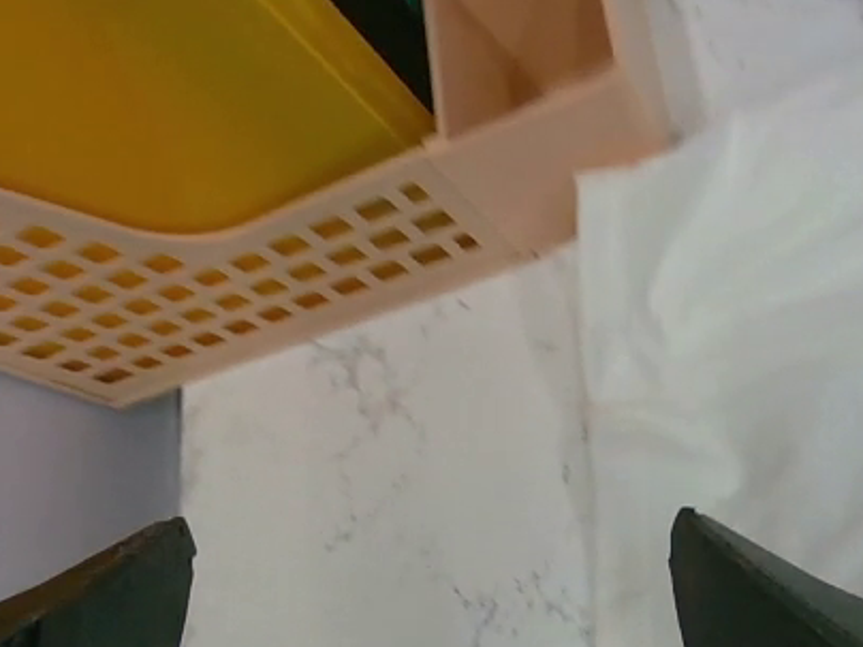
end effector tip to the peach file rack at pixel column 48, row 293 distance (cm): 26.7
